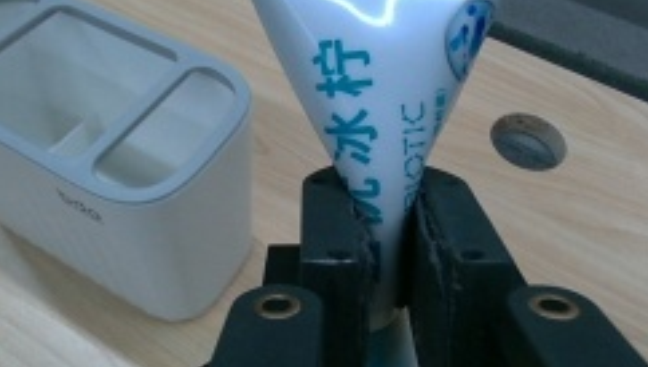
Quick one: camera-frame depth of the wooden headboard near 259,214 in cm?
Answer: I don't see any wooden headboard in this image.
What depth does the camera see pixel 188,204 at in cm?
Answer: About 21.8 cm from the camera.
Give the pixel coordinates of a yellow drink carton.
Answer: I can't spot any yellow drink carton.
